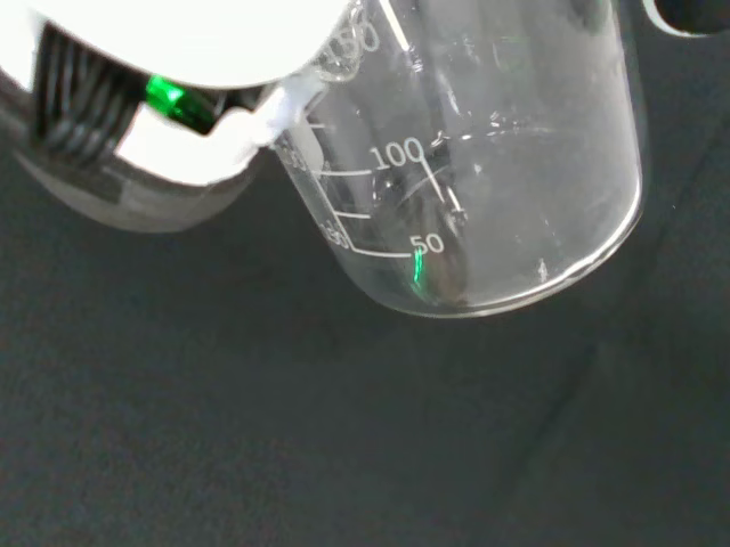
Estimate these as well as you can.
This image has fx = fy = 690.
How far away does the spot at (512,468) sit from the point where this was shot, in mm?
327
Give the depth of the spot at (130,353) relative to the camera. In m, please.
0.261
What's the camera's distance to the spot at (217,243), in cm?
26.8
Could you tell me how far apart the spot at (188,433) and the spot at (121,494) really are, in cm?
3.2
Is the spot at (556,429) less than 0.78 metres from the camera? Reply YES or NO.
YES
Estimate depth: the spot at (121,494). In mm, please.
265
